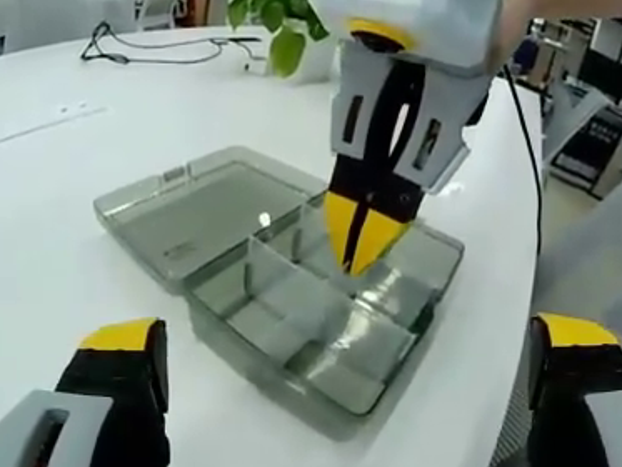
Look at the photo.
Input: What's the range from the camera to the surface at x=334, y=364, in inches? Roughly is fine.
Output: 8 in
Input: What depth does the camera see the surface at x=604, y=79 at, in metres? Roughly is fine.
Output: 2.15 m
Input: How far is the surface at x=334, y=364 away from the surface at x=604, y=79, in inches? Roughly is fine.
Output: 141 in
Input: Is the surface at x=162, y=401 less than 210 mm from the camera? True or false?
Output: True
